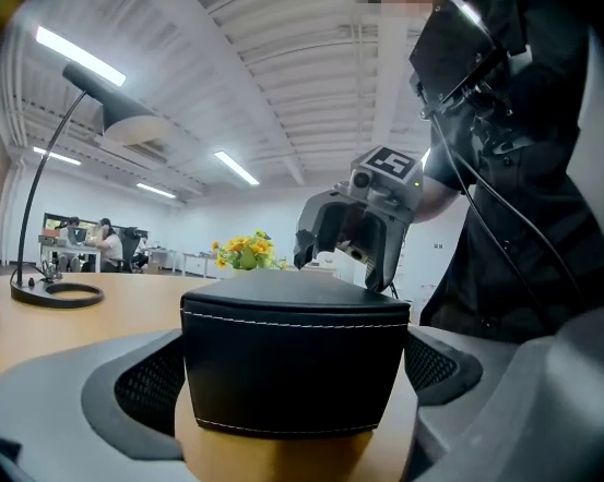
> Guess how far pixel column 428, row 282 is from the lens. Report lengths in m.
2.968 meters
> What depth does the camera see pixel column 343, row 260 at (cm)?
345.3 centimeters
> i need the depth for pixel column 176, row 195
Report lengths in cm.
455.4 centimeters
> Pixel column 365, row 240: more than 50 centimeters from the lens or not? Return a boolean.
False
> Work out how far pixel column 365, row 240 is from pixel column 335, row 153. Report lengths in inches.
137.6 inches
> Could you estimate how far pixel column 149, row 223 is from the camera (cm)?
414.1 centimeters
